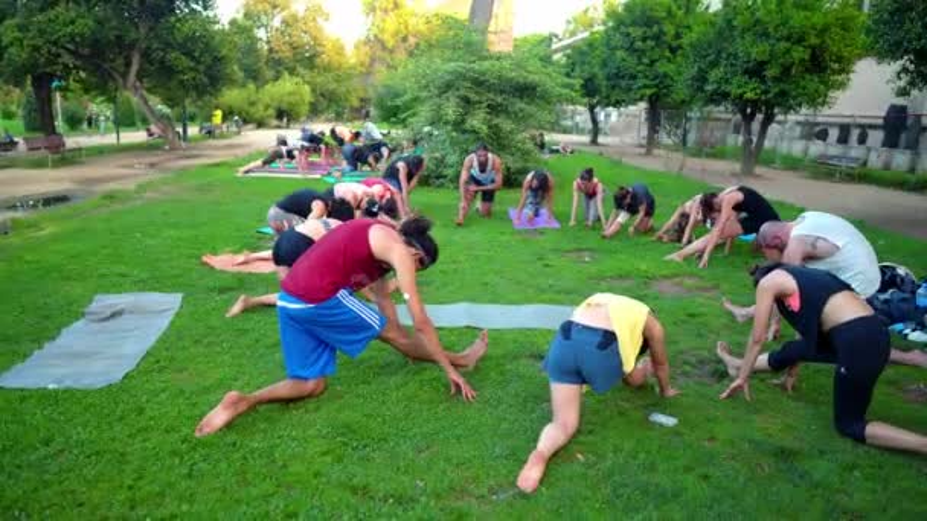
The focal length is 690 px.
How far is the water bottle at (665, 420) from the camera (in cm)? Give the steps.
Edge pixels: (648, 416), (678, 423)
True size ≈ 18.1 cm
Size in pixels = √((678 − 648)² + (423 − 416)²) = 31 px
Distance = focal length × true size ÷ size in pixels = 690 × 18.1 ÷ 31 = 402.9 cm
